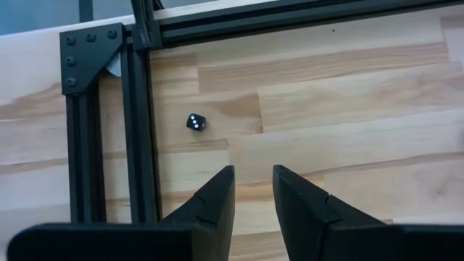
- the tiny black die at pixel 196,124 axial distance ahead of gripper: 10.3 centimeters
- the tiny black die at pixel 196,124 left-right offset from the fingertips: 4.4 centimeters left
